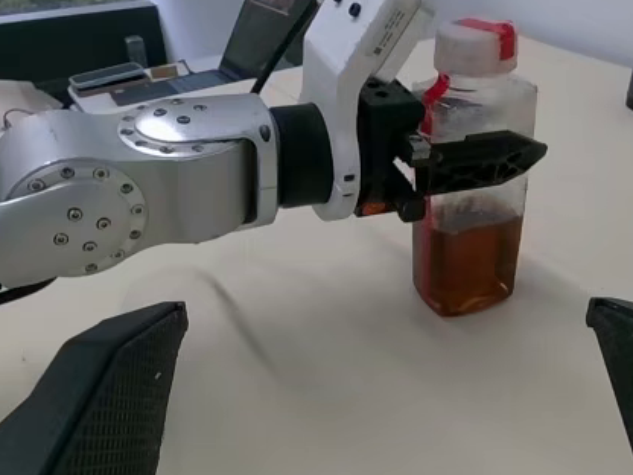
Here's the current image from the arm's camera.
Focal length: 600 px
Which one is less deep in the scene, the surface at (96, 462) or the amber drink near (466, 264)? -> The surface at (96, 462)
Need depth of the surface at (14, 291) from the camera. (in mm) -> 247 mm
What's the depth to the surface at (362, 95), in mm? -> 262 mm
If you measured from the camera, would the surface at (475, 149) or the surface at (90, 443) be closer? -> The surface at (90, 443)
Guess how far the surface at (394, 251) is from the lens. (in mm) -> 394 mm
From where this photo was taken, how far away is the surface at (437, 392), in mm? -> 285 mm
